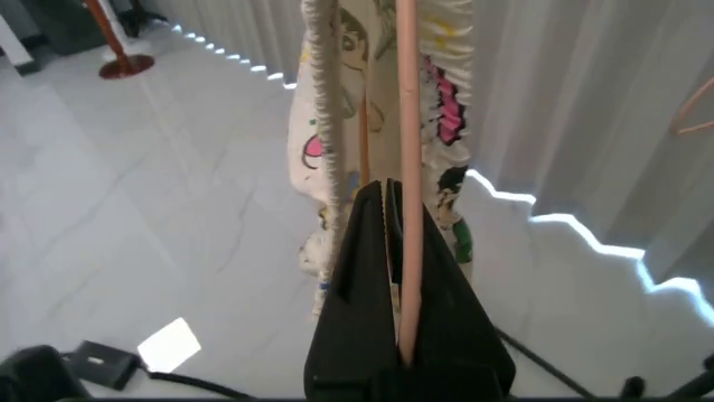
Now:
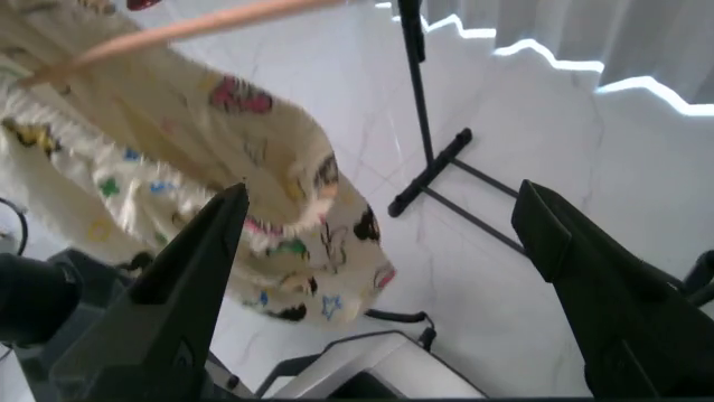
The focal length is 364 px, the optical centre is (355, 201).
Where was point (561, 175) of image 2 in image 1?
[501, 293]
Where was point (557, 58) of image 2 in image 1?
[498, 189]
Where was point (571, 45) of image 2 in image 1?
[508, 179]
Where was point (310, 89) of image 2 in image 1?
[273, 182]
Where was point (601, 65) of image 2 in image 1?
[533, 198]
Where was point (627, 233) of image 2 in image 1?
[559, 355]
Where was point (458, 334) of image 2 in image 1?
out of view
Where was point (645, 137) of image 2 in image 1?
[569, 265]
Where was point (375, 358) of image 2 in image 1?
out of view
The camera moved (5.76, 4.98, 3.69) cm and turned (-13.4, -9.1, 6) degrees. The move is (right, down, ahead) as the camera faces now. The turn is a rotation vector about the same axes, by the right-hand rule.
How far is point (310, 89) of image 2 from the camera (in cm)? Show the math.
In image 1: (273, 182)
Lens distortion: small
With the camera's turn undone = (273, 182) rotated by (13.4, 9.1, -6) degrees = (324, 101)
Shift in x = 324 - 310 = 14 px
Pixels from centre = 324 - 355 = -31 px
Depth = (focal length * move right - pixels from centre * move ahead) / shift = (364 * 5.76 - (-31) * 3.69) / 14 = (2096.64 - (-114.39)) / 14 = 2211.03 / 14 = 157.9 cm
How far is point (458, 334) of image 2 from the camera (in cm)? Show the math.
In image 1: out of view, so can't triangulate
Depth ≈ 94.5 cm
